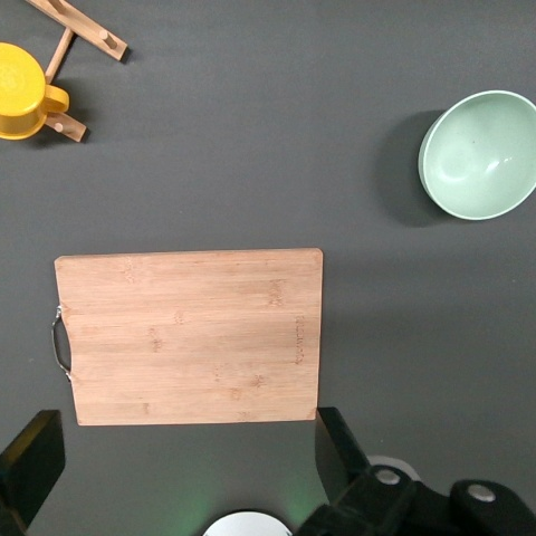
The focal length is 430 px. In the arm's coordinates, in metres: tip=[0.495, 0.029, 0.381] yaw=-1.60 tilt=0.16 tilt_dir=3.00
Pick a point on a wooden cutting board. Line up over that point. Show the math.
Wooden cutting board: pixel (206, 335)
Spot straight below the gripper: (214, 247)
Offset right in the picture ~ -0.014 m
Offset up in the picture ~ -0.115 m
Picture right, in the arm's axes = (cos(yaw), sin(yaw)) = (cos(-1.60), sin(-1.60)) = (-0.029, -1.000)
Picture up, in the arm's axes = (-sin(yaw), cos(yaw)) = (1.000, -0.029)
Move = offset right * picture right + offset up * picture up = -0.014 * (-0.029, -1.000) + (-0.115) * (1.000, -0.029) = (-0.115, 0.017) m
Target = tip + move = (0.495, 0.029) + (-0.115, 0.017) = (0.380, 0.046) m
Length of the move = sqrt((-0.115)**2 + 0.017**2) = 0.116 m
Lined up to begin with (within 0.02 m)? 0.116 >= 0.02, so no
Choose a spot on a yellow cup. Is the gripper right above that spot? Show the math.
Yellow cup: pixel (9, 95)
Spot straight below the gripper: (214, 247)
Offset right in the picture ~ -0.182 m
Offset up in the picture ~ 0.166 m
Picture right, in the arm's axes = (cos(yaw), sin(yaw)) = (cos(-1.60), sin(-1.60)) = (-0.029, -1.000)
Picture up, in the arm's axes = (-sin(yaw), cos(yaw)) = (1.000, -0.029)
Move = offset right * picture right + offset up * picture up = -0.182 * (-0.029, -1.000) + 0.166 * (1.000, -0.029) = (0.171, 0.177) m
Target = tip + move = (0.495, 0.029) + (0.171, 0.177) = (0.666, 0.206) m
Length of the move = sqrt(0.171**2 + 0.177**2) = 0.246 m
Lined up (within 0.02 m)? 0.246 >= 0.02, so no
